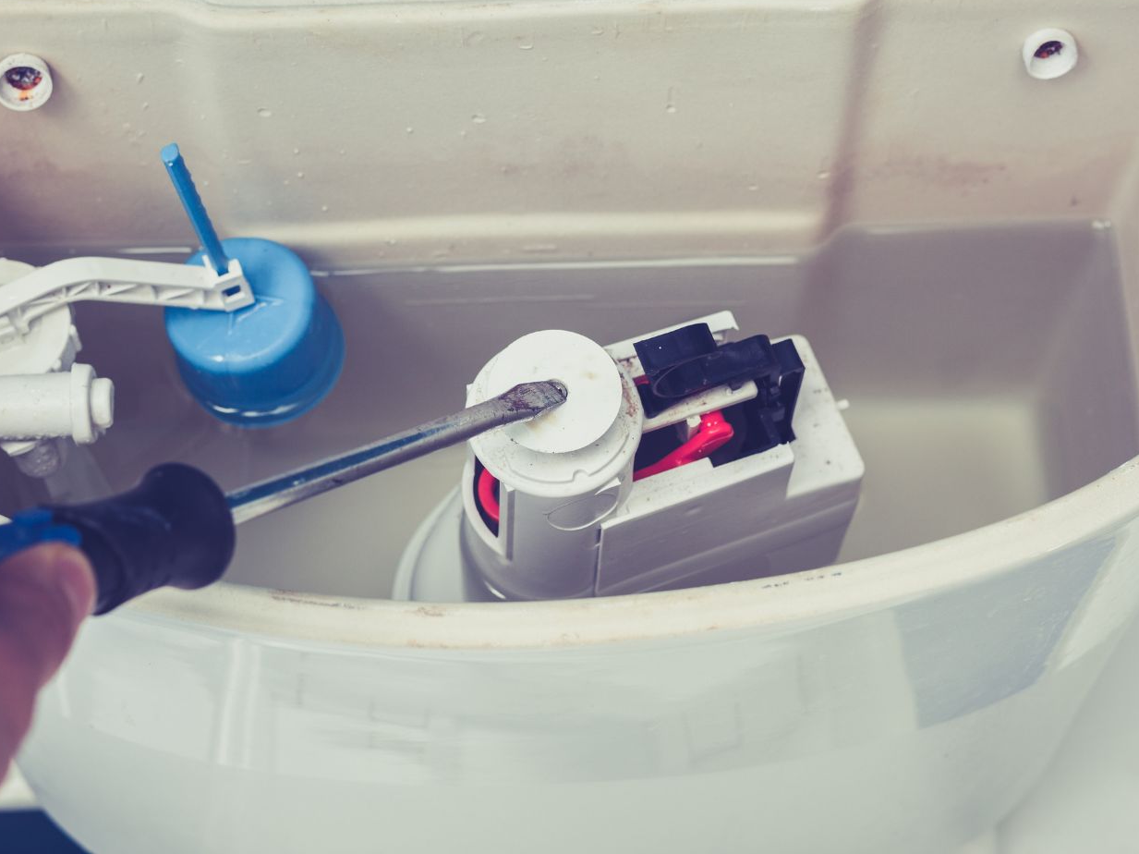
To fit around the blue float cup at pixel (x=254, y=335), the fingers should spread 1.9 inches.
The distance between the lens and the blue float cup at pixel (x=254, y=335) is 22.8 inches.
Of the white plastic housing at pixel (x=645, y=510) and the screwdriver at pixel (x=212, y=515), the one farther from the camera is the white plastic housing.
